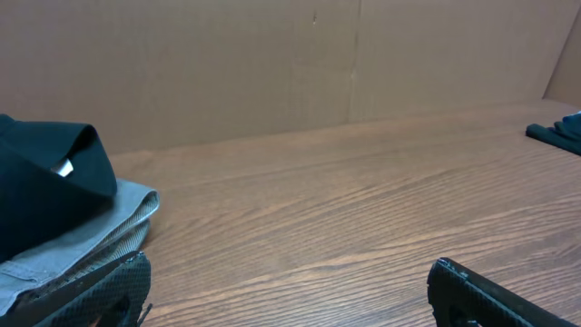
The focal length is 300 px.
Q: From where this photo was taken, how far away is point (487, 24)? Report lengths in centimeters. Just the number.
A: 70
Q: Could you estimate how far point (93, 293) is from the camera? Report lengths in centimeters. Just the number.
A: 7
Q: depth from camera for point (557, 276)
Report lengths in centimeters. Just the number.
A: 31
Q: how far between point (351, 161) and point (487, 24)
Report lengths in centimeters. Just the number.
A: 51
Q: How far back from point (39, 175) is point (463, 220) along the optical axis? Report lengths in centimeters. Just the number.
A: 17
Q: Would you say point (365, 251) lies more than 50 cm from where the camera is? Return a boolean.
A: False
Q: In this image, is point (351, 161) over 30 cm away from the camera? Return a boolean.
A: True
